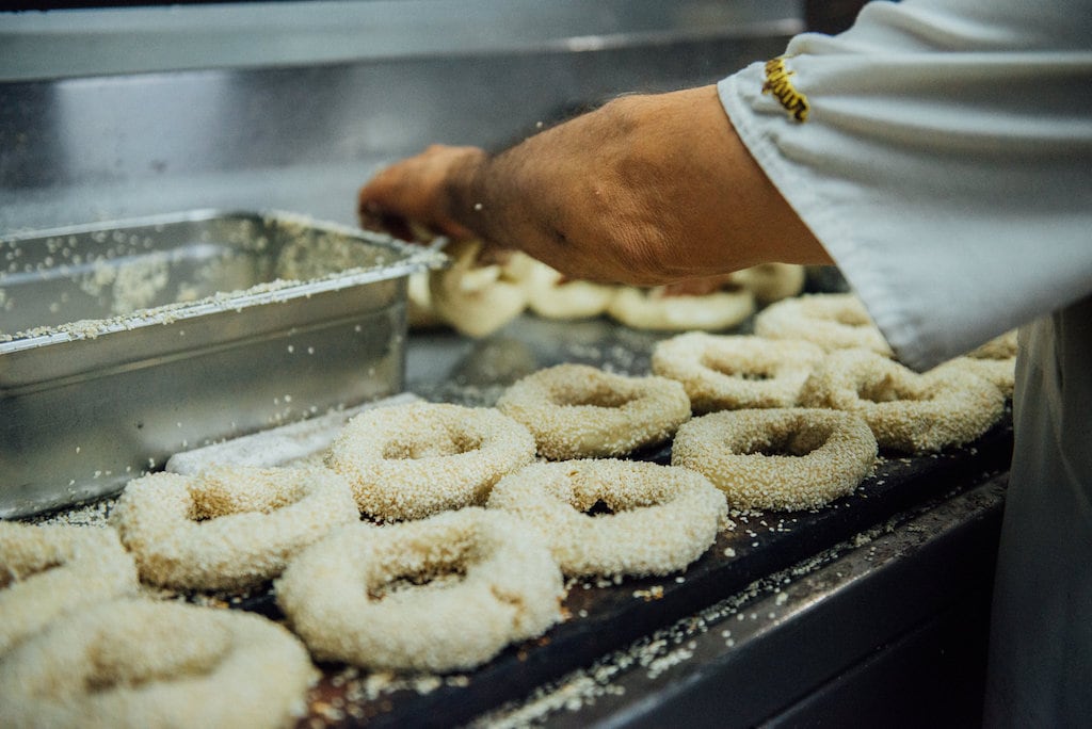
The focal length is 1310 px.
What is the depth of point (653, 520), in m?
0.550
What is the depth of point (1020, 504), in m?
0.615
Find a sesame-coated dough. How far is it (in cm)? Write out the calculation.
Pixel: (422, 592)
Endpoints: (280, 604), (560, 579)
Size in the image = √((560 − 280)² + (604 − 579)²) = 281 px
Actual size ≈ 10.8 cm
Distance = focal length × actual size ÷ size in the image = 1310 × 10.8 ÷ 281 = 50.3 cm
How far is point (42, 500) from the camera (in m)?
0.596
